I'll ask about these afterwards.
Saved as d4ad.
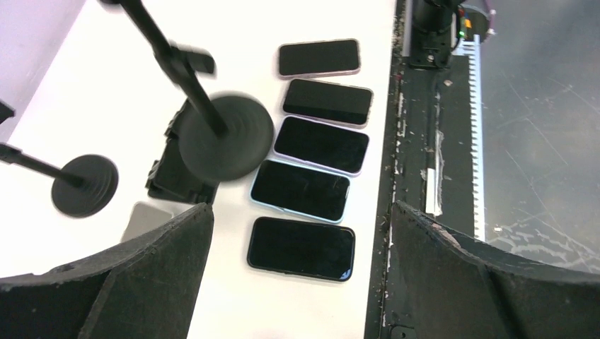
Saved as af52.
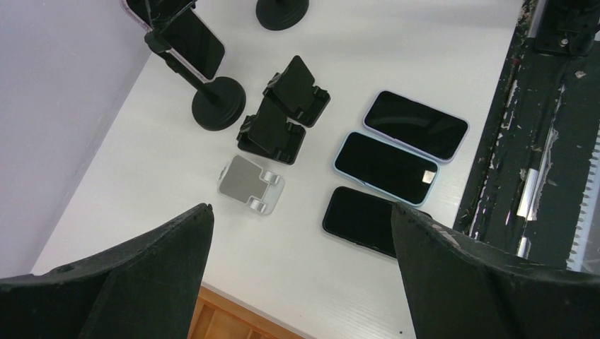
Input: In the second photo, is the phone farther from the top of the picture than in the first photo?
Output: No
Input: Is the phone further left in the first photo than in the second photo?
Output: Yes
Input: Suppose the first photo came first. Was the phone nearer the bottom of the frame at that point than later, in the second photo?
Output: Yes
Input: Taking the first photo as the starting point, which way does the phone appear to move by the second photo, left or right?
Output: Right
